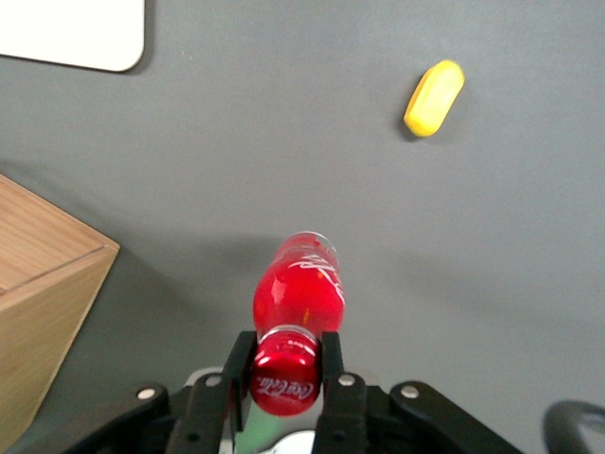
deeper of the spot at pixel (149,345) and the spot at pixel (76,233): the spot at pixel (149,345)
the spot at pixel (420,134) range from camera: 41 cm
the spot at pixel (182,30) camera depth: 42 cm
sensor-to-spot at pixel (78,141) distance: 46 cm
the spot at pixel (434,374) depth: 52 cm
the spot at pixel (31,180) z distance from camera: 48 cm
